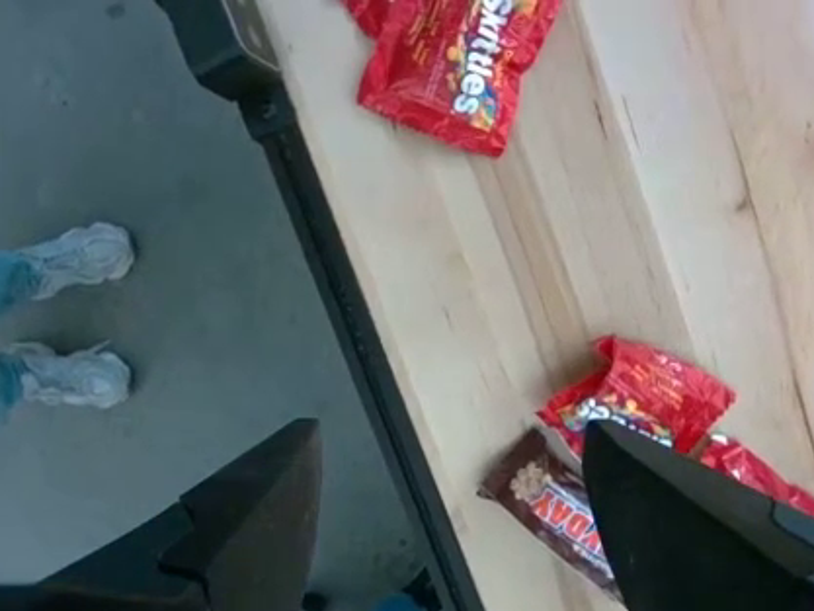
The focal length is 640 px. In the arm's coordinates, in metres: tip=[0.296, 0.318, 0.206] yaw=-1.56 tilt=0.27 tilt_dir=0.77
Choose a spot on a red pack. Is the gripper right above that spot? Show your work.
Red pack: pixel (459, 45)
Where the gripper would land: (510, 316)
Gap right in the image: about -0.025 m
Gap up in the image: about 0.121 m
Image right, in the arm's axes = (cos(yaw), sin(yaw)) = (cos(-1.56), sin(-1.56)) = (0.011, -1.000)
Image up, in the arm's axes = (-sin(yaw), cos(yaw)) = (1.000, 0.011)
Move = gap right * image right + gap up * image up = -0.025 * (0.011, -1.000) + 0.121 * (1.000, 0.011) = (0.121, 0.026) m
Goal = tip + move = (0.296, 0.318) + (0.121, 0.026) = (0.417, 0.344) m
Distance to move = sqrt(0.121^2 + 0.026^2) = 0.124 m
Lined up (within 0.02 m)? 0.124 >= 0.02, so no
